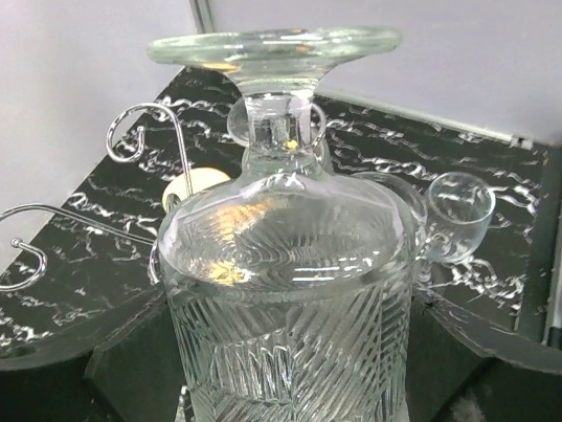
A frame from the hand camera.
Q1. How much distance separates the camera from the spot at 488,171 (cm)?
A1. Approximately 65.4 cm.

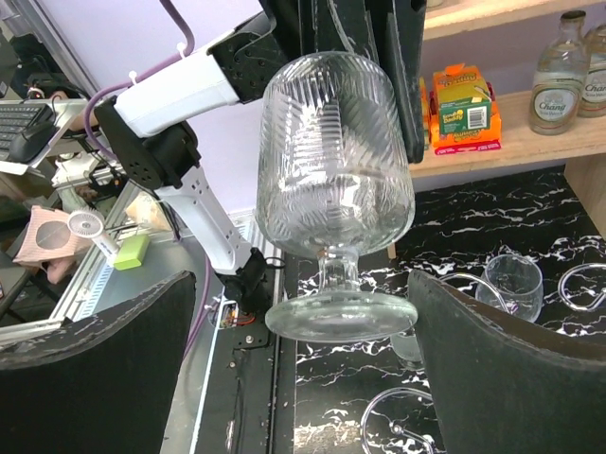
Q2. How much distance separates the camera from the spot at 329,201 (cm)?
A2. Approximately 13.5 cm.

